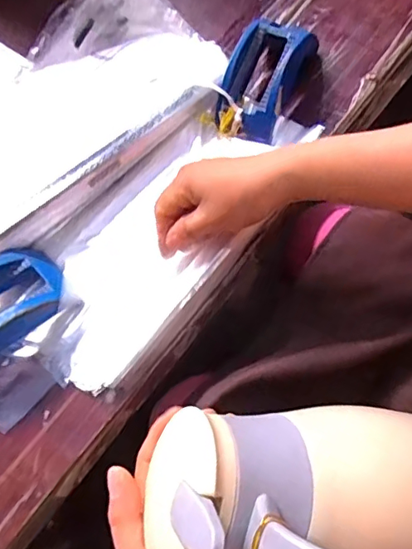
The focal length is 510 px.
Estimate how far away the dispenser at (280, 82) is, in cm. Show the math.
Endpoints: (299, 27), (245, 139)
True size: about 12.1 cm
Apparent size = sqrt((299 - 245)^2 + (139 - 27)^2) = 124 px
Depth = focal length * true size / apparent size = 510 * 12.1 / 124 = 49.8 cm
